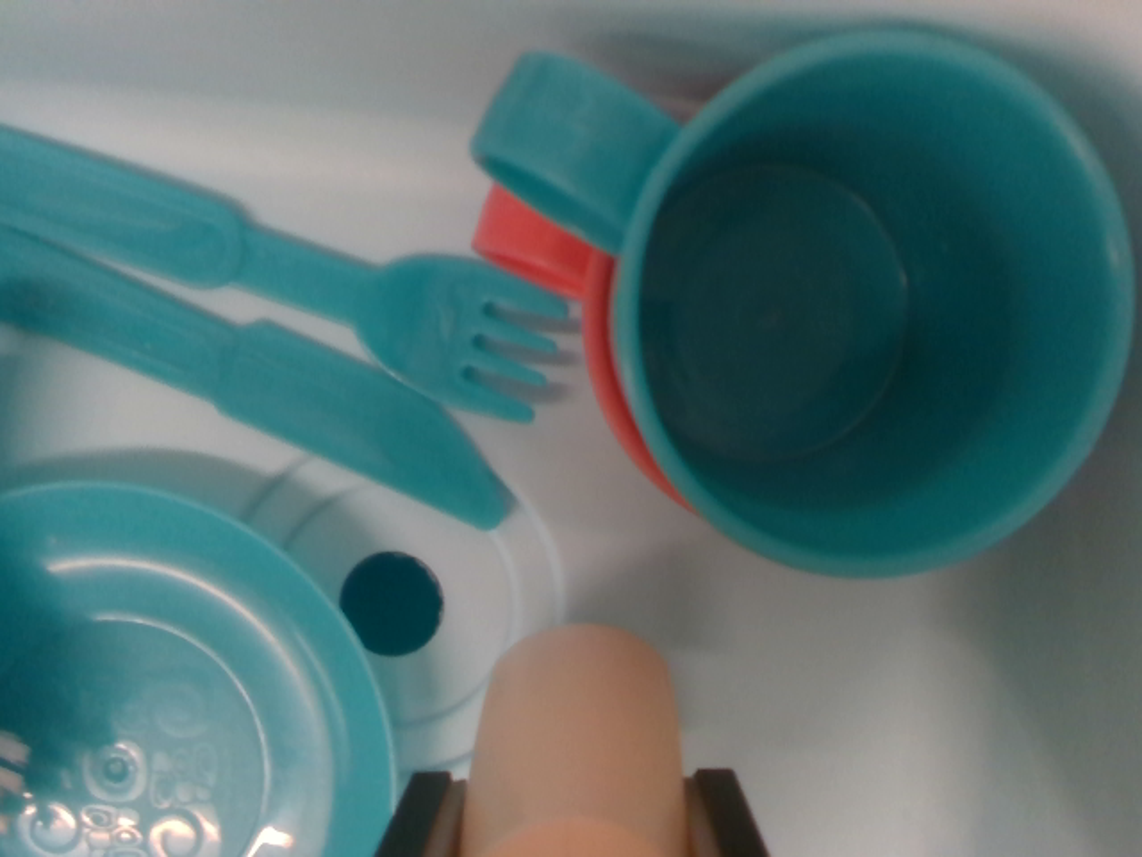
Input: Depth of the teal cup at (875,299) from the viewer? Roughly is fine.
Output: Around 16cm.
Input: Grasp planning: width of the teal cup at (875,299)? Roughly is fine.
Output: Around 6cm across.
